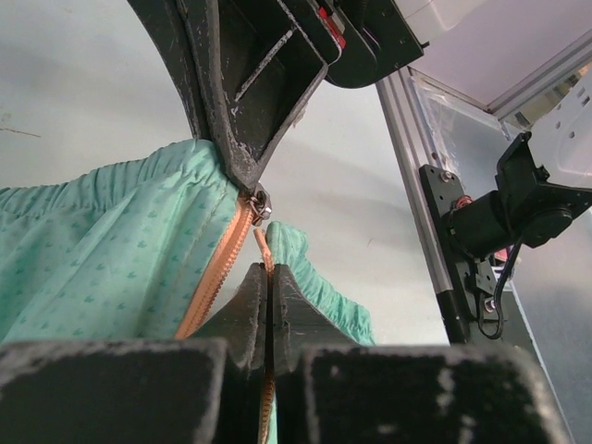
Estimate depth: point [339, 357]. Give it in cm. 3.4 cm
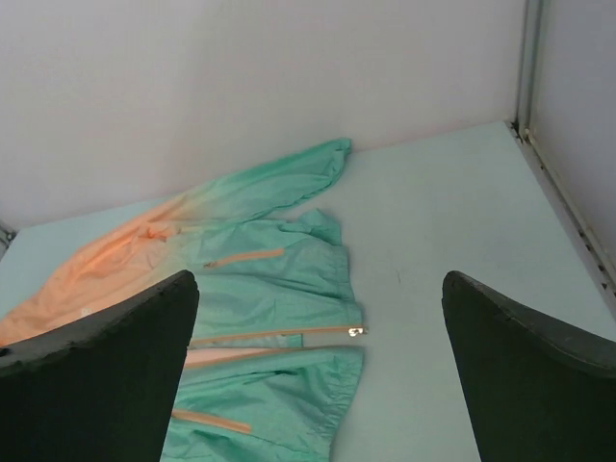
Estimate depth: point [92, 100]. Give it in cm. 76.0 cm
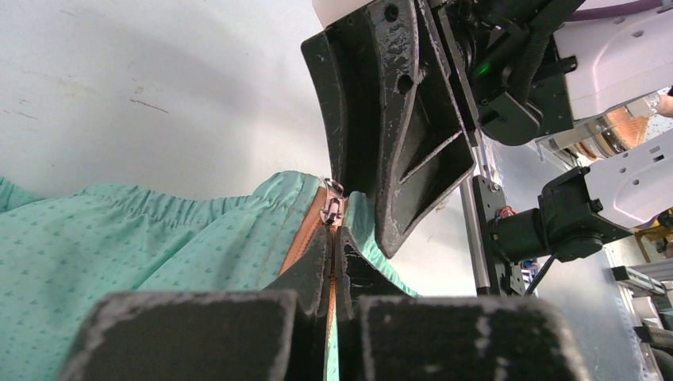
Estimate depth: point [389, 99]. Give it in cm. 16.0 cm
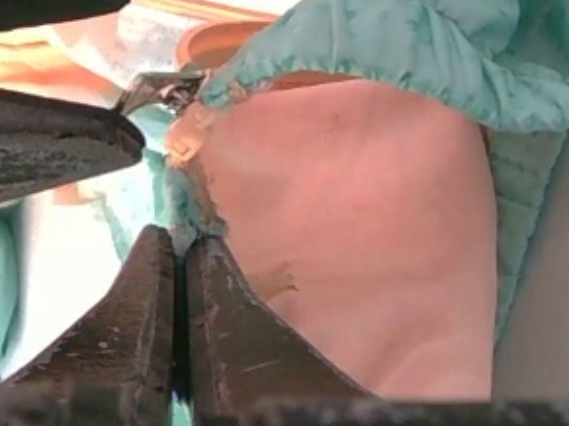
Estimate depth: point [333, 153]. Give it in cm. 17.7 cm
